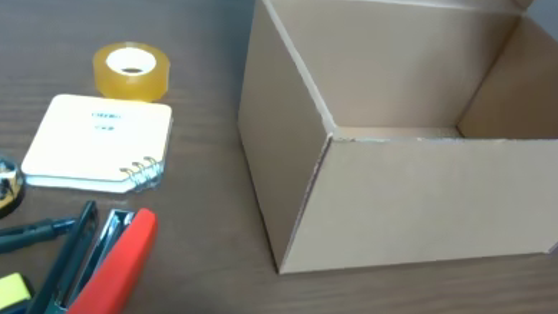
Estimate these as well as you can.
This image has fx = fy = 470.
With the least rotation, the arm should get the notebook off the edge of the image. Should the camera yaw left or right?
right
Which side edge, right or left, would the notebook leave the frame through if it took the longest horizontal path out?
right
